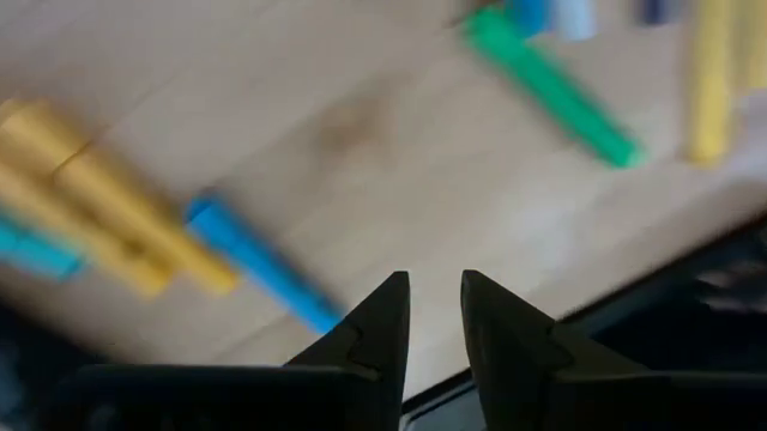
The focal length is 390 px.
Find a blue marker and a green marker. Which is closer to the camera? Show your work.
Blue marker: pixel (213, 223), depth ~ 20.0 cm
Green marker: pixel (501, 47), depth ~ 17.5 cm
Depths: 17.5 < 20.0
Closer: green marker
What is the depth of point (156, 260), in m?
0.212
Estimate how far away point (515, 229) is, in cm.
25.4
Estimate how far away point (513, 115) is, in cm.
21.1
